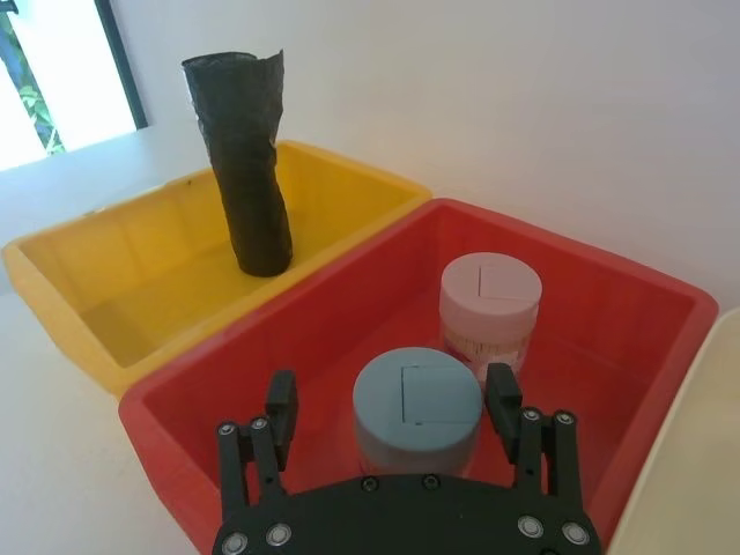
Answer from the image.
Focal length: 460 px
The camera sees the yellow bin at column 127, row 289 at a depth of 36 cm.
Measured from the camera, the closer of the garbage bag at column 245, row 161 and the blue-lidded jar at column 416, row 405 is the blue-lidded jar.
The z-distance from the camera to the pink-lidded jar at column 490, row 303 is 22 cm.
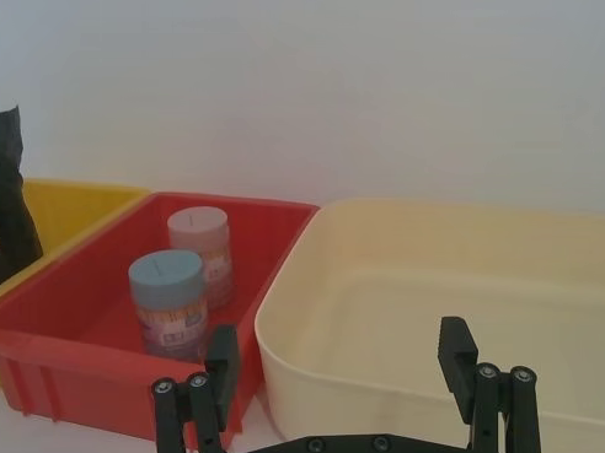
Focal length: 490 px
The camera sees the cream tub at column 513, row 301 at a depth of 43 cm.
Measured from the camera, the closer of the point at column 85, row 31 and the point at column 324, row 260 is the point at column 324, row 260.
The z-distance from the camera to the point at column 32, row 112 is 59 cm.
